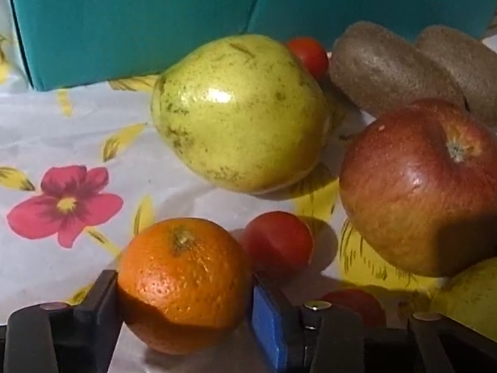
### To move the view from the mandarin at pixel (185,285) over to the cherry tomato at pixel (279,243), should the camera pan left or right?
right

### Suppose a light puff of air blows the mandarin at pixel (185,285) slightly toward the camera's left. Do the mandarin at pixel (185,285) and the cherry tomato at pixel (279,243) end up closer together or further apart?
further apart

